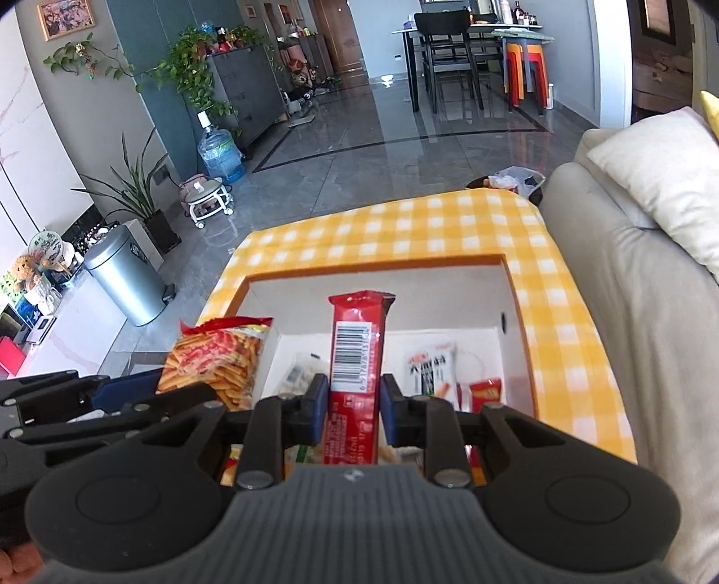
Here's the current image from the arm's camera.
depth offset point 340,56 relative to point 349,103 (mm): 1294
depth offset point 541,202 relative to the yellow-and-white checked tablecloth at pixel 404,233 (mm): 229
depth offset point 568,71 relative to point 189,441 (mm): 1534
depth offset point 292,109 relative to point 621,241 (mm): 2938
